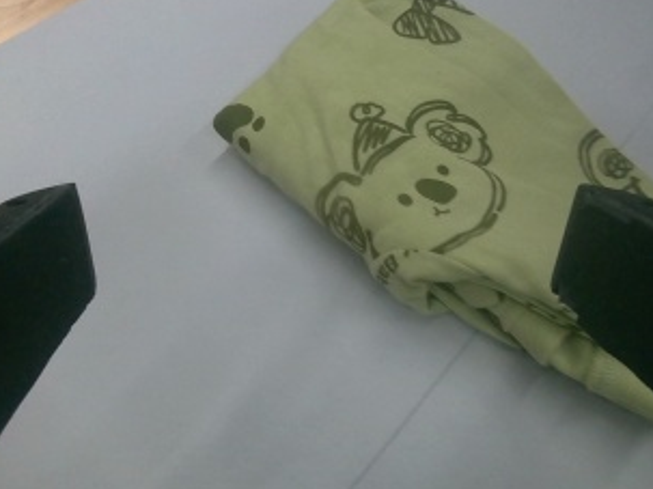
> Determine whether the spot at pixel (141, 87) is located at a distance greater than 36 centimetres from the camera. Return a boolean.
False
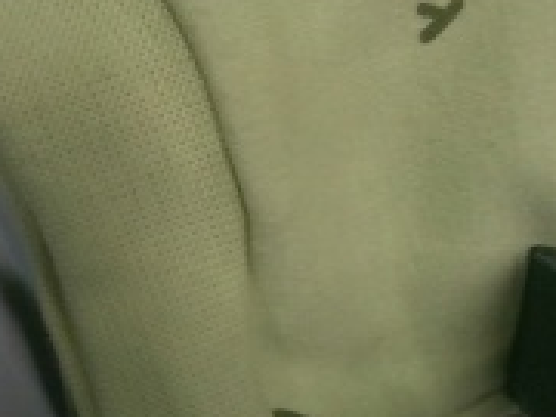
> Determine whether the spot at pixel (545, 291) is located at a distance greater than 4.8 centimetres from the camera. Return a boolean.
True
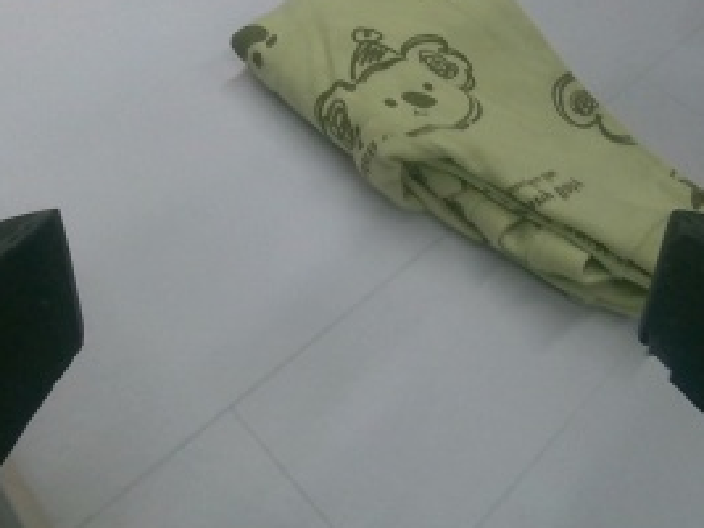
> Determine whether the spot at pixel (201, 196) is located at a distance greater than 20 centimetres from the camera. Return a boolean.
True
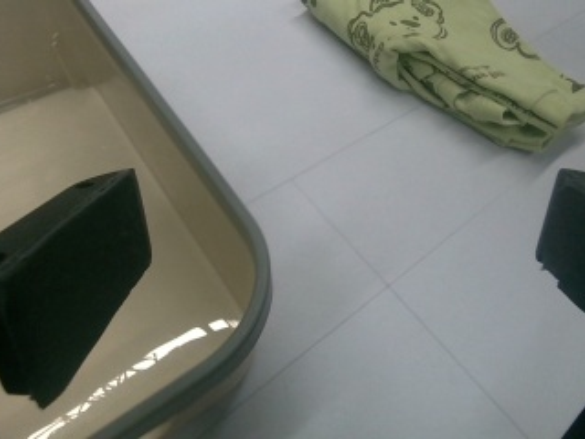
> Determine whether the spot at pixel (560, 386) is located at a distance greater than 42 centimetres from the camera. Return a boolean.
False
